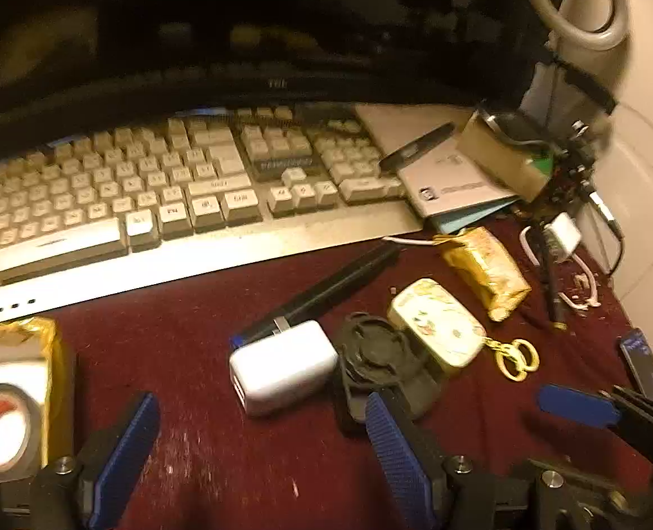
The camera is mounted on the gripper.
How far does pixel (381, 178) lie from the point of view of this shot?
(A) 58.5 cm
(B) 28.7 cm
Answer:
B
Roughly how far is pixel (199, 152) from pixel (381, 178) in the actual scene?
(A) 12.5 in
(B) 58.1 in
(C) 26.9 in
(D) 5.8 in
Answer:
D
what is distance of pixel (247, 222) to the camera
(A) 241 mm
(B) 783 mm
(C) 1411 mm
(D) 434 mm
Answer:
A
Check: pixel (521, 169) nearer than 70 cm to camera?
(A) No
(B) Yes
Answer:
B
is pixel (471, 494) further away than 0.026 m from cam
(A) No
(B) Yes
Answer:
B
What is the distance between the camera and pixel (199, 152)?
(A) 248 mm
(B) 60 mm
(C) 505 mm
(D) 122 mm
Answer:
A
